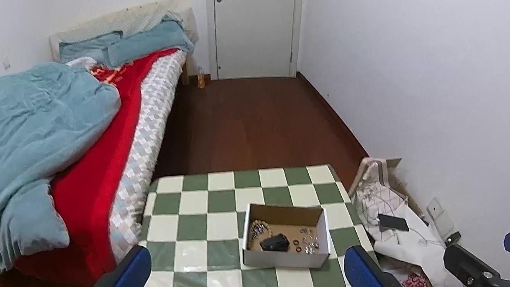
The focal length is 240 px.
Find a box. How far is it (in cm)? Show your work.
Location: (287, 221)
Edge pixels: (285, 267), (288, 206)
Span in the image = sqrt((288 - 285)^2 + (267 - 206)^2) = 61 px
Physical span: about 14.0 cm
Distance = focal length * physical span / span in the image = 240 * 14.0 / 61 = 55.1 cm
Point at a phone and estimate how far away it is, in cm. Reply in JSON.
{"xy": [385, 221], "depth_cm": 85.1}
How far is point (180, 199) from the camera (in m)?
0.633
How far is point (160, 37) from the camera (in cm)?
164.9
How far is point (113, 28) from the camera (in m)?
1.647
